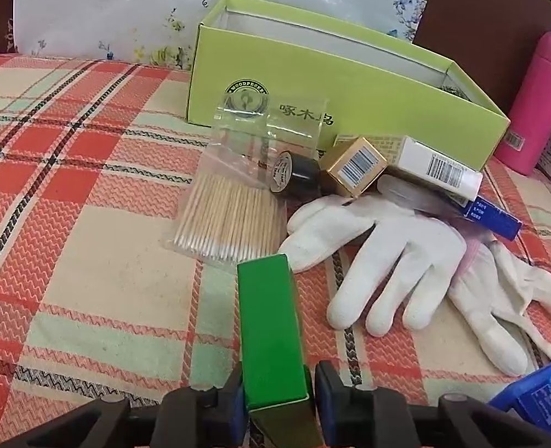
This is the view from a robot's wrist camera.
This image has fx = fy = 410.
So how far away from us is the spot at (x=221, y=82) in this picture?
31.1 cm

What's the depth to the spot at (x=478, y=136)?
33.4 cm

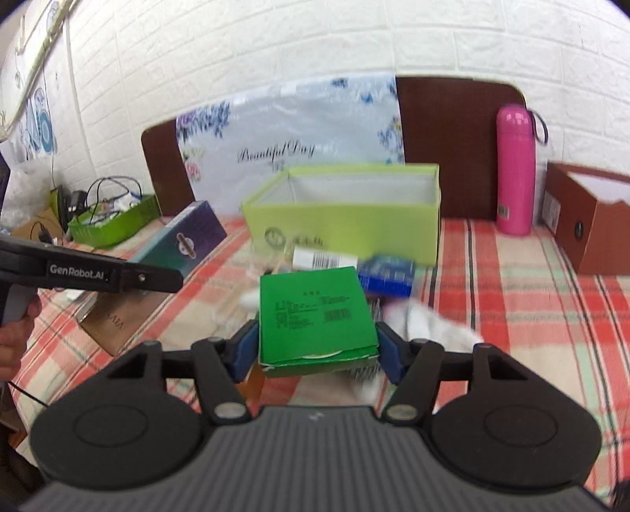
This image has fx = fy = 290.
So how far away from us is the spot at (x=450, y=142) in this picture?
41.2 cm

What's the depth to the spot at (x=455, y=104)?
37.8 cm

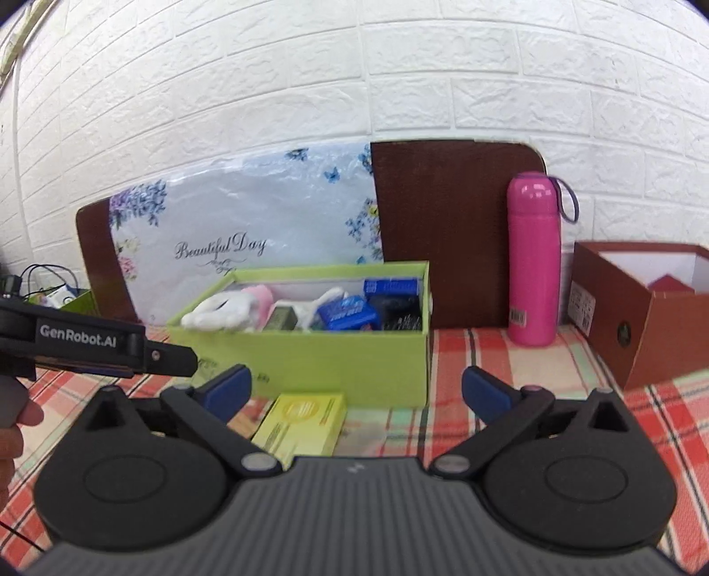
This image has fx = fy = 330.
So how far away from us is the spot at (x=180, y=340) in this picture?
32.4 cm

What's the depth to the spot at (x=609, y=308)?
28.0 cm

